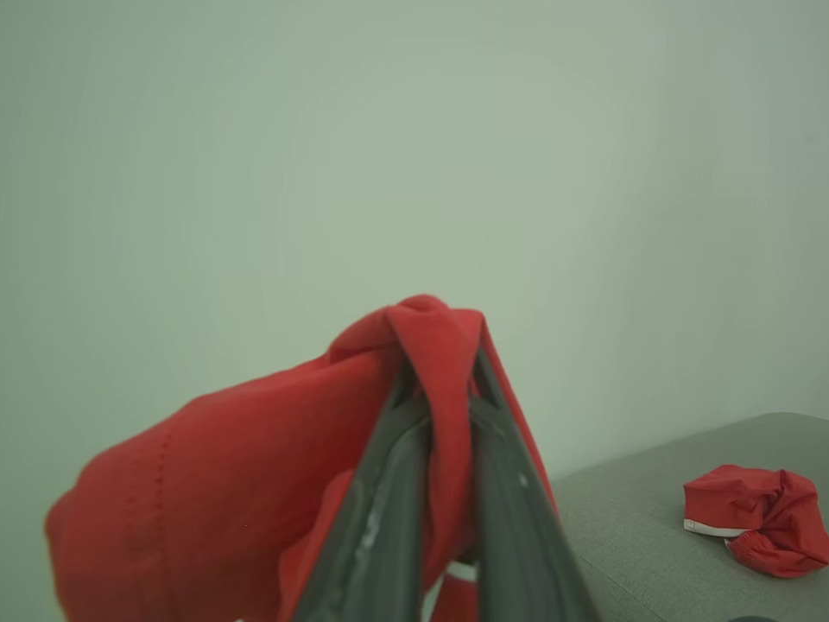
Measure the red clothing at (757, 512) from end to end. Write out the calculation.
Physical size ≈ 12.5 cm
Opposite edges: (753, 567), (762, 469)
Size in the image = √((762 - 753)² + (567 - 469)²) = 98 px
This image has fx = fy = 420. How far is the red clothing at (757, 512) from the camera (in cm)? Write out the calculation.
Depth = focal length × physical size / size in the image = 420 × 12.5 / 98 = 53.6 cm
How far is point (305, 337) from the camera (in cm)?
56.3
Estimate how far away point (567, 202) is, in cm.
74.3
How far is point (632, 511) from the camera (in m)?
0.656
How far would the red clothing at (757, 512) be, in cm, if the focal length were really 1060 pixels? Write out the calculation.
Depth = focal length × physical size / size in the image = 1060 × 12.5 / 98 = 135.2 cm
